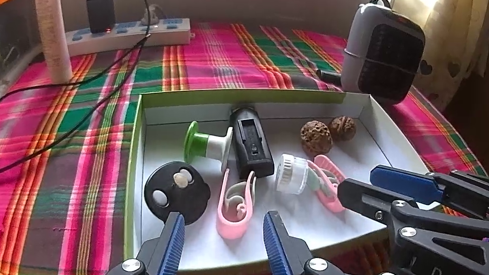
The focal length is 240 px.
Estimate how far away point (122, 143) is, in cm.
19.7
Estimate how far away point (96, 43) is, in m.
0.319
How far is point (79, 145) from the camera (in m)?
0.193
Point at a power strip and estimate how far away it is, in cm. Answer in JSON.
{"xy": [171, 31], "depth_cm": 33.5}
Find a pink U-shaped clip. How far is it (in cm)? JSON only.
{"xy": [235, 209], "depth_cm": 15.4}
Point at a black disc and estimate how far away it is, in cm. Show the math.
Location: (189, 200)
Opposite edges: (156, 169), (197, 219)
Size in the image = sqrt((197 - 156)**2 + (219 - 169)**2) = 65 px
Physical size ~ 4.0 cm
Distance = focal length * physical size / size in the image = 240 * 4.0 / 65 = 14.8 cm
